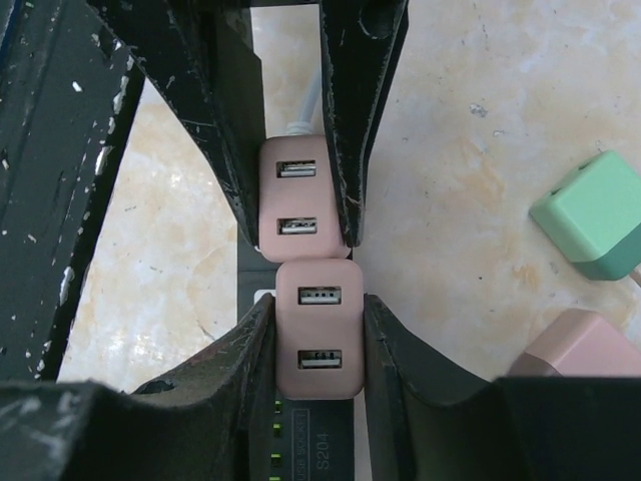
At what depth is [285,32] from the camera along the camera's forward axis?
21.8cm

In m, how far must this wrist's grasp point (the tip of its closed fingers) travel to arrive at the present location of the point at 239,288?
0.05

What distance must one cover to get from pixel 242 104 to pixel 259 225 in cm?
3.7

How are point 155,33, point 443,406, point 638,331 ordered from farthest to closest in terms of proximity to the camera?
point 638,331, point 155,33, point 443,406

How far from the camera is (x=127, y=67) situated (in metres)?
0.22

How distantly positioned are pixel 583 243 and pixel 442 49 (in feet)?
0.38

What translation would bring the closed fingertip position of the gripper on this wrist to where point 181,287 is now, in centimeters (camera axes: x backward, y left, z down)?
(-6.5, 6.9, 0.1)

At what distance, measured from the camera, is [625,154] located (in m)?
0.21

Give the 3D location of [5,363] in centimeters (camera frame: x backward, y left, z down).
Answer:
(-21.4, 15.3, 6.0)

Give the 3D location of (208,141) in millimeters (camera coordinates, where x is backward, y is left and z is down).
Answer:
(-115, 29, -26)

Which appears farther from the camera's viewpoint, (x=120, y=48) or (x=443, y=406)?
(x=120, y=48)

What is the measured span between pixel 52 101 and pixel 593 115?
26.9 centimetres

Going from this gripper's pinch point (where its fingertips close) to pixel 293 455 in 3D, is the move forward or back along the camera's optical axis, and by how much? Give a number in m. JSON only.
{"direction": "forward", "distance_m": 0.021}

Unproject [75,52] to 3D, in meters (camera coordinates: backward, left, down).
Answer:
(-0.220, 0.123, -0.094)

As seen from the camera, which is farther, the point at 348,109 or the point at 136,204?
the point at 136,204

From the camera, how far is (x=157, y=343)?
0.21 m

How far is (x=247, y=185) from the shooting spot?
5.09 inches

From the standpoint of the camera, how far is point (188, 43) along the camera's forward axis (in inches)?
3.72

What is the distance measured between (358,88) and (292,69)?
0.13 m

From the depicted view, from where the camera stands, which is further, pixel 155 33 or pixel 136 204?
pixel 136 204

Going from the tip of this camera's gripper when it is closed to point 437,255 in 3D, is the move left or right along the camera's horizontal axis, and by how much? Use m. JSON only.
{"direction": "right", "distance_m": 0.055}

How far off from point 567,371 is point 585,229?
0.199ft

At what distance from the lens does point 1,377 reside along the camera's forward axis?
213 mm

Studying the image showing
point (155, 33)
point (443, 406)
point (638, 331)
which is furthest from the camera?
point (638, 331)

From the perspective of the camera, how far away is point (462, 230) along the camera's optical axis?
20.9 centimetres

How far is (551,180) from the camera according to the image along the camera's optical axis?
0.21 meters

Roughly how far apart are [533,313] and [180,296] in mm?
171
